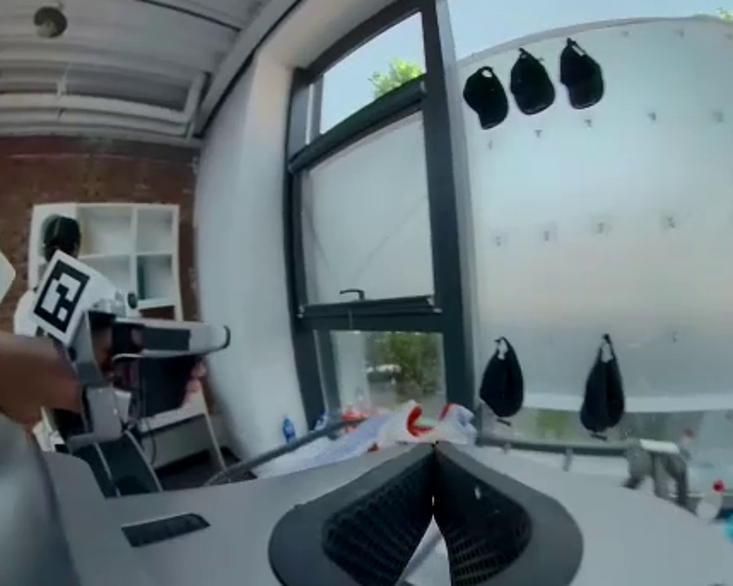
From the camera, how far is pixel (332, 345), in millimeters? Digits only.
1355
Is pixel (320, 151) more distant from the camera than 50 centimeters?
yes
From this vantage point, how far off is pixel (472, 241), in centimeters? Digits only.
76
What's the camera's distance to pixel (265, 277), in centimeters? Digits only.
132
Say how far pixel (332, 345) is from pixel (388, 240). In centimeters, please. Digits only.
67
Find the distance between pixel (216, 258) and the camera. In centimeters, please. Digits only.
147
